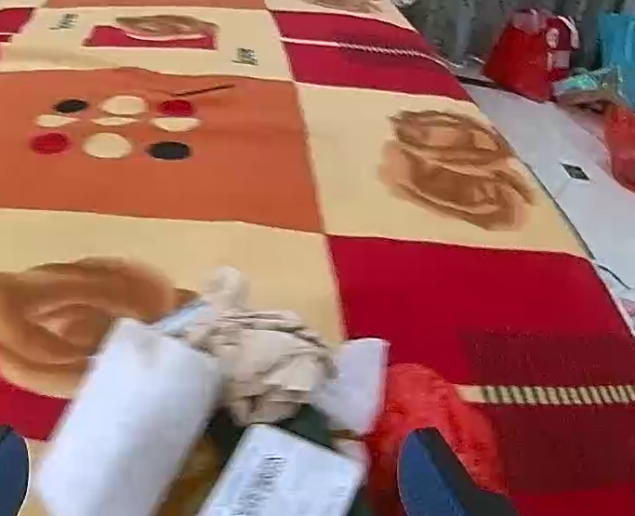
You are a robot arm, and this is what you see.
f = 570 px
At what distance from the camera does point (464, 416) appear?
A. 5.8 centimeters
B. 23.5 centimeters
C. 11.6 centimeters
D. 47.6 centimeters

B

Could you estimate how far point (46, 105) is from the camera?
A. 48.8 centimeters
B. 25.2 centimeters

A

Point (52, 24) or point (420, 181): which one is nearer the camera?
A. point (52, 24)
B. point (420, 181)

B

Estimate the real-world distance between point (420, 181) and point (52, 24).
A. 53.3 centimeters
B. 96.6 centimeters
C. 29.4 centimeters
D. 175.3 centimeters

A

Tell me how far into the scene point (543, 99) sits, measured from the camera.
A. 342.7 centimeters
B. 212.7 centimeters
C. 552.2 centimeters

B

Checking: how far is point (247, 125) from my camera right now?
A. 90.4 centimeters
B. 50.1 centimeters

B

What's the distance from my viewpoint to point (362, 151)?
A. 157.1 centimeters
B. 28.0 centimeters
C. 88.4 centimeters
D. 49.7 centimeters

D

